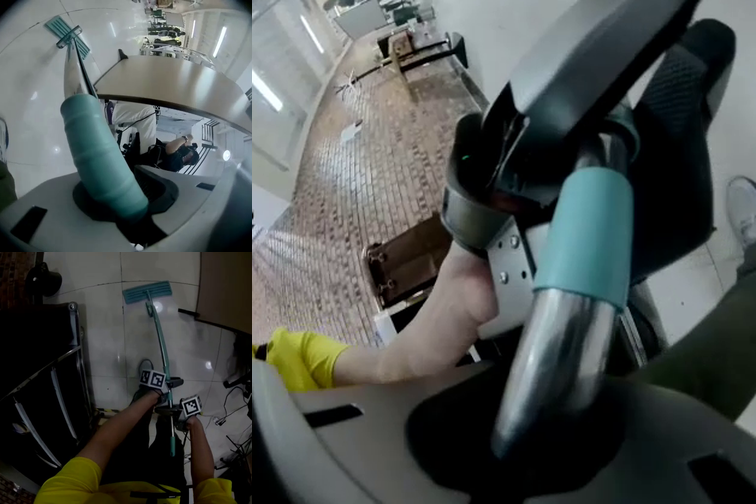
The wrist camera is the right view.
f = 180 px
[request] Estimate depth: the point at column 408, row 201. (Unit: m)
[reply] That's 1.133m.
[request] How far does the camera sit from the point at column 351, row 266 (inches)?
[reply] 42.2in, roughly.
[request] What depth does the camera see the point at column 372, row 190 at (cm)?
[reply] Estimated at 115.4cm.
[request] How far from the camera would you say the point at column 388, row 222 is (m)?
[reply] Maybe 1.112m.
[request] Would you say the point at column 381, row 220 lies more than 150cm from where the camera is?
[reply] no
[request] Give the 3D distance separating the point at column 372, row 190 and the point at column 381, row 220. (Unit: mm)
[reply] Looks like 265mm.
